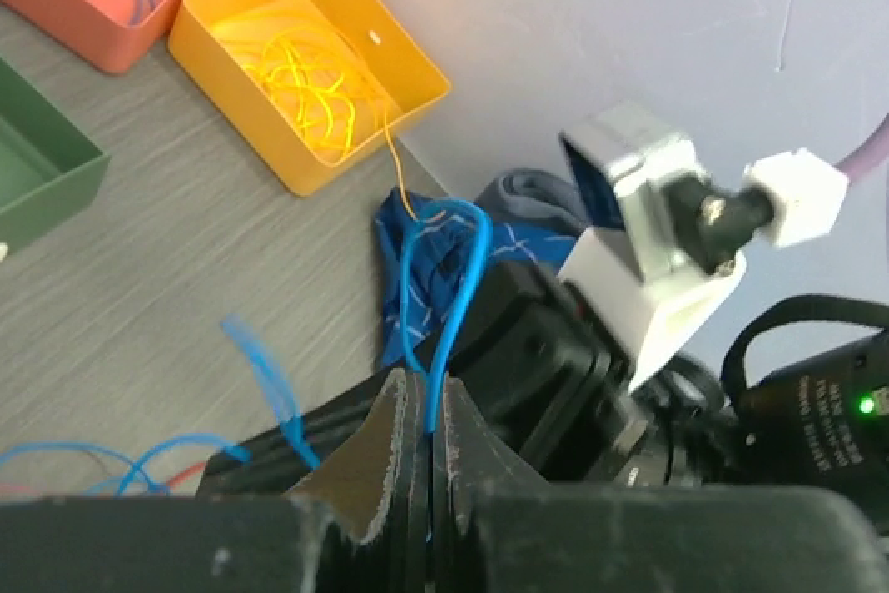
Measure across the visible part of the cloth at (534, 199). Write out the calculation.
Physical size ~ 4.8 cm
Edges: (530, 223), (539, 170)
Size in the image = sqrt((539 - 530)**2 + (223 - 170)**2) = 54 px
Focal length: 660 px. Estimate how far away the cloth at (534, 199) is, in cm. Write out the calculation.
Depth = focal length * physical size / size in the image = 660 * 4.8 / 54 = 58.7 cm
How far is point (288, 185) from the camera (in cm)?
57.2
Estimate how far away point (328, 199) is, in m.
0.598
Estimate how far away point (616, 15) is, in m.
0.563
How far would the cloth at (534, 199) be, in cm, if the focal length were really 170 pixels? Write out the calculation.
Depth = focal length * physical size / size in the image = 170 * 4.8 / 54 = 15.1 cm
